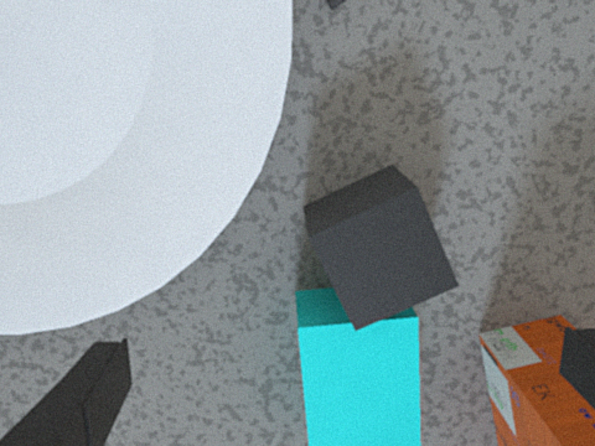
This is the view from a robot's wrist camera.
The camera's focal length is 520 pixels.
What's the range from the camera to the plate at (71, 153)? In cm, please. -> 17.9 centimeters
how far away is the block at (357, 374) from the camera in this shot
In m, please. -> 0.180 meters
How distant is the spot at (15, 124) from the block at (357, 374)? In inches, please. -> 5.7 inches
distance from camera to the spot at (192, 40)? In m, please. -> 0.165 meters
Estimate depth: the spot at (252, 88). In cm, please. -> 16.5 centimeters
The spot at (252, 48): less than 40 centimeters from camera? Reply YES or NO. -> YES
